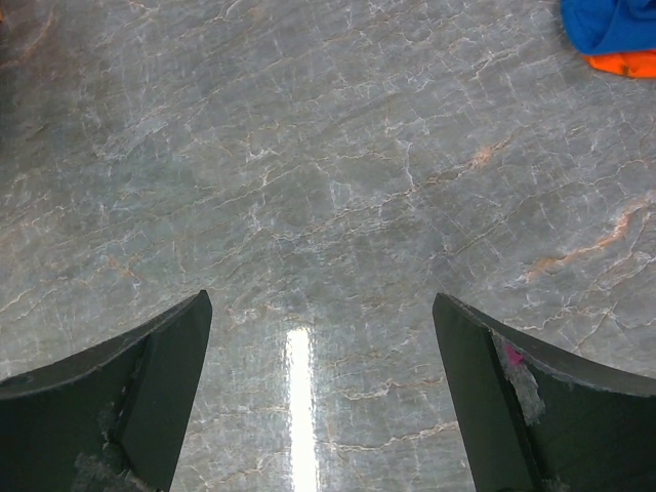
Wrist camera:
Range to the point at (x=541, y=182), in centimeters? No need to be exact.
32 centimeters, roughly.
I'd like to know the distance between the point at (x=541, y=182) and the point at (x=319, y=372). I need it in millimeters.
My estimate is 238 millimeters.
